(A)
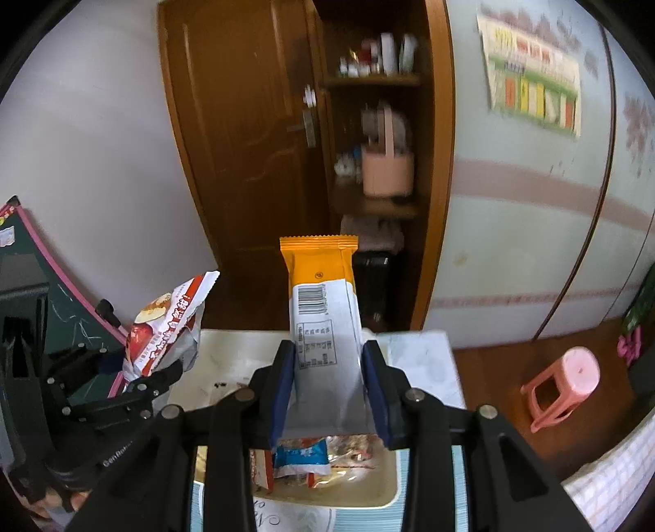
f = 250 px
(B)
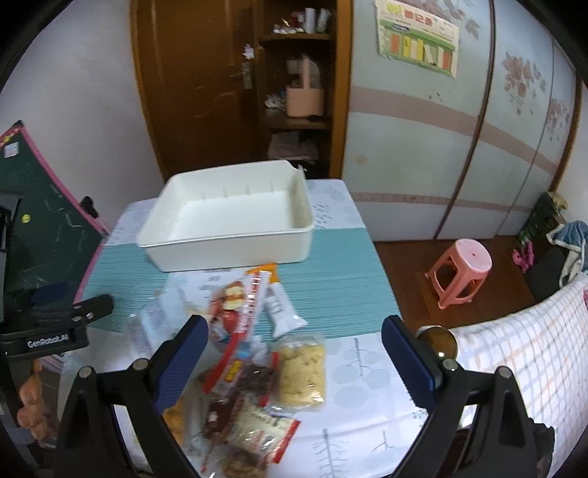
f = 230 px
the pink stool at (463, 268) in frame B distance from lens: 846 mm
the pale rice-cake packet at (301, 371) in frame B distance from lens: 247 mm
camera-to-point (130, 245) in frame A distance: 892 mm
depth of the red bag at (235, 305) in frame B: 275 mm
